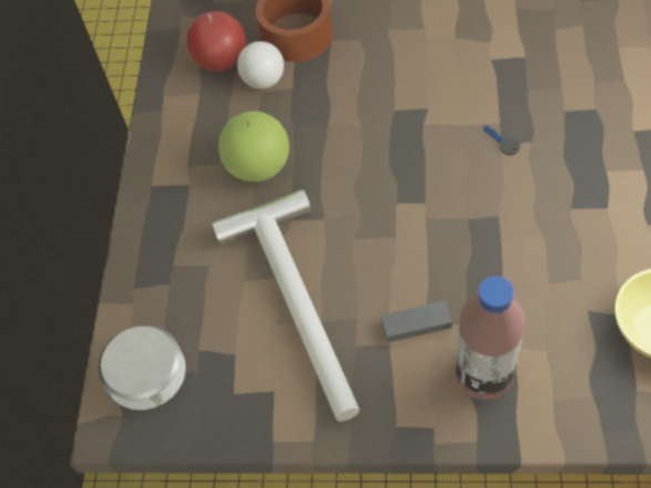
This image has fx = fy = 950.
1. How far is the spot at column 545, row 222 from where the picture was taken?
About 41.8 in.
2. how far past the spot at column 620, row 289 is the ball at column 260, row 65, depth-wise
About 7.5 in.
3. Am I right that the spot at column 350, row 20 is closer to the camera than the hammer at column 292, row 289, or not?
No.
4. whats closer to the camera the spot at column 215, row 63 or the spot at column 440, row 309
The spot at column 440, row 309.
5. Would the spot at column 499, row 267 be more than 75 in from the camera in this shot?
No.
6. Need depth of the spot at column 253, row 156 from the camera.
About 42.1 in.
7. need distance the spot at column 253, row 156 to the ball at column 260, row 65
About 5.8 in.
